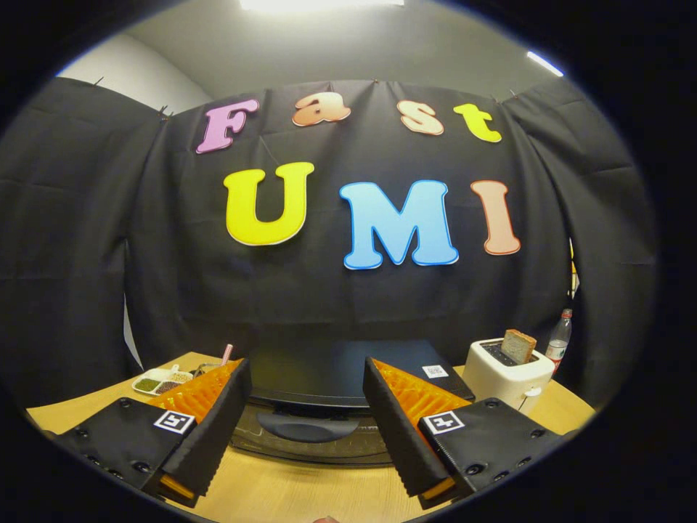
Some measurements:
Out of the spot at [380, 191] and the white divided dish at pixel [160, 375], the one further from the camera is the spot at [380, 191].
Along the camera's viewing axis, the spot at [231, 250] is 671 mm out.
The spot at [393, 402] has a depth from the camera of 89 mm.
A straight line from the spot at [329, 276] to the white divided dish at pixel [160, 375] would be 573 mm long.
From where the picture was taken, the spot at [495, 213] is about 691 mm away.
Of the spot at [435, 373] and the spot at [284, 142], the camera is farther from the spot at [284, 142].
